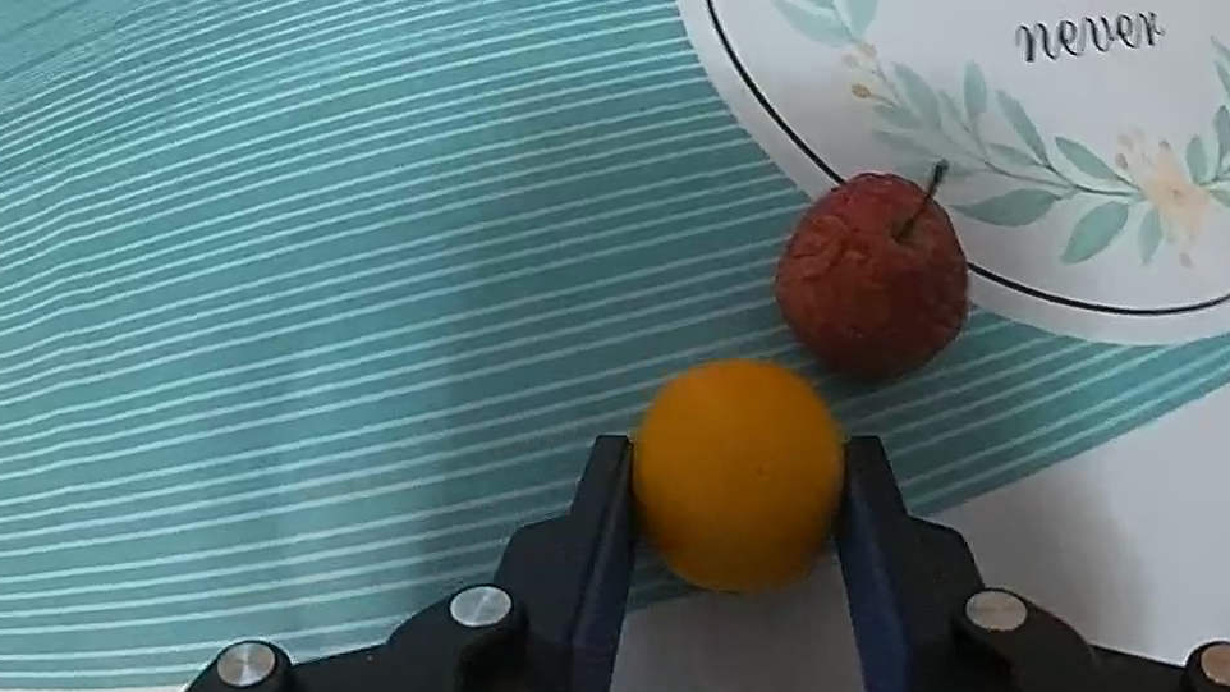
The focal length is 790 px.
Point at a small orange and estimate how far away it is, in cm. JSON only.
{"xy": [739, 449], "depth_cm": 10.2}
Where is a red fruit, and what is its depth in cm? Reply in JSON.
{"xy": [873, 276], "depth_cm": 12.0}
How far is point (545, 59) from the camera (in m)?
0.160
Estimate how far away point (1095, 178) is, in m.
0.163
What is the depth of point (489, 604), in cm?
7.5
